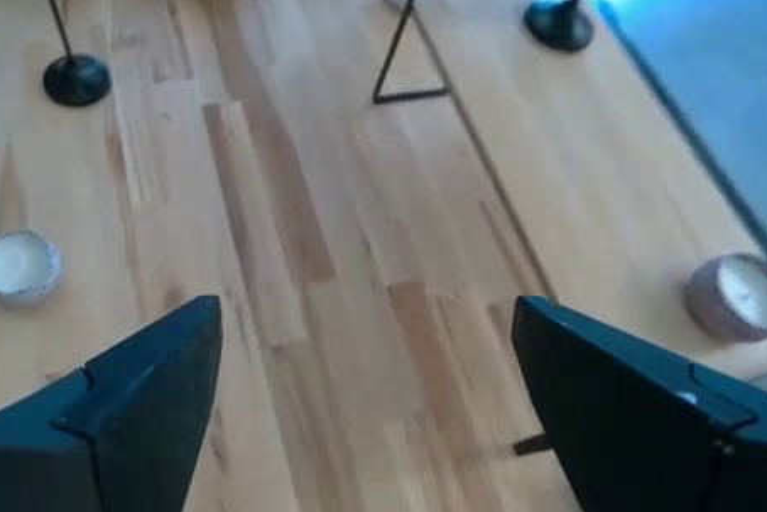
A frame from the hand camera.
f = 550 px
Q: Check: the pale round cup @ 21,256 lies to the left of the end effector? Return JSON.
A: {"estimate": true}
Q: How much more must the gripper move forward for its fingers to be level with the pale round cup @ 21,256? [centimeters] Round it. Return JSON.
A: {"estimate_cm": 33}
